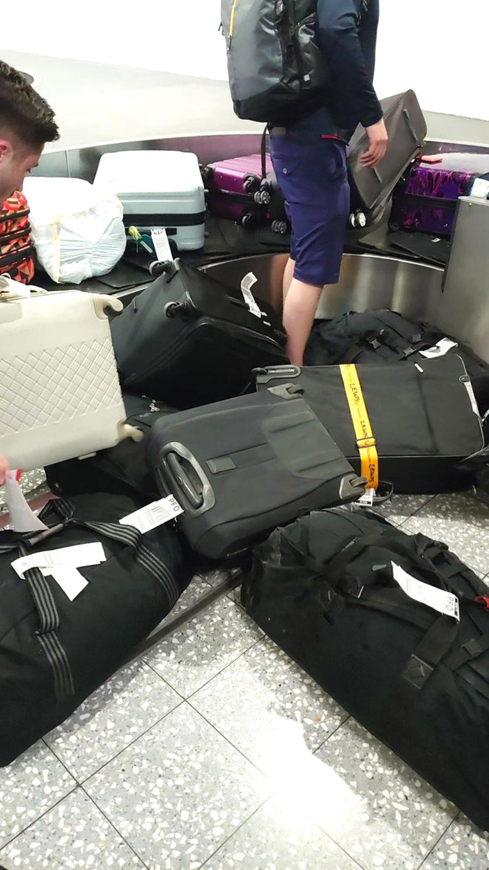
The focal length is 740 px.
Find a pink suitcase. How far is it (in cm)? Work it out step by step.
Pixel: (238, 189)
Edges: (221, 160), (257, 223)
Apparent size = √((257 − 221)² + (223 − 160)²) = 73 px
Physical size ≈ 35.3 cm
Distance = focal length × physical size / apparent size = 740 × 35.3 / 73 = 357.8 cm
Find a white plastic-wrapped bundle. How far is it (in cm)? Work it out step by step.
Pixel: (75, 228)
Edges: (39, 177), (104, 274)
Apparent size = √((104 − 39)² + (274 − 177)²) = 117 px
Physical size ≈ 46.1 cm
Distance = focal length × physical size / apparent size = 740 × 46.1 / 117 = 291.6 cm
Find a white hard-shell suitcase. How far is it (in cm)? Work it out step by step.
Pixel: (158, 192)
Edges: (103, 154), (203, 225)
Apparent size = √((203 − 103)² + (225 − 154)²) = 123 px
Physical size ≈ 53.7 cm
Distance = focal length × physical size / apparent size = 740 × 53.7 / 123 = 323.1 cm
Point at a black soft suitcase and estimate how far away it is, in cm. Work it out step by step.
Pixel: (247, 469)
Edges: (157, 478), (343, 458)
Apparent size = √((343 − 157)² + (478 − 458)²) = 187 px
Physical size ≈ 55.2 cm
Distance = focal length × physical size / apparent size = 740 × 55.2 / 187 = 218.4 cm
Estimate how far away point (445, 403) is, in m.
2.59
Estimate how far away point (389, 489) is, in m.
2.56
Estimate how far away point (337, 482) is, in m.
2.22
